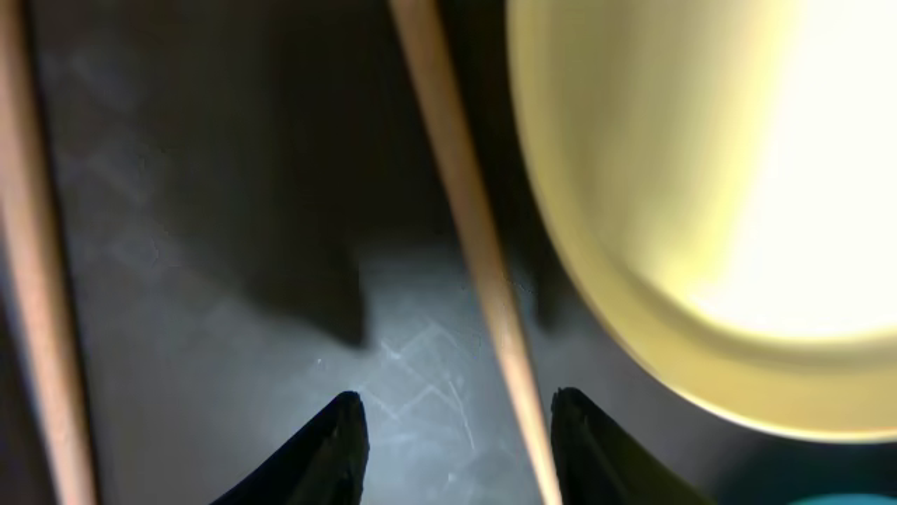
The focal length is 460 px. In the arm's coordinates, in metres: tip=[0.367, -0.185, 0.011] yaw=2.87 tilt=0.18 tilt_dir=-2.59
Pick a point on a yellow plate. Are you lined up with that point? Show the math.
Yellow plate: pixel (701, 184)
Where the gripper would land: (440, 374)
Offset right in the image ≈ 0.056 m
Offset up in the image ≈ 0.046 m
Image right, in the arm's axes = (cos(yaw), sin(yaw)) = (cos(2.87), sin(2.87)) = (-0.963, 0.268)
Image up, in the arm's axes = (-sin(yaw), cos(yaw)) = (-0.268, -0.963)
Move = offset right · image right + offset up · image up = 0.056 · (-0.963, 0.268) + 0.046 · (-0.268, -0.963) = (-0.066, -0.029) m
New position = tip + move = (0.367, -0.185) + (-0.066, -0.029) = (0.301, -0.214) m
Distance to move = √((-0.066)² + (-0.029)²) = 0.072 m
Lined up (within 0.02 m)? 0.072 ≥ 0.02, so no
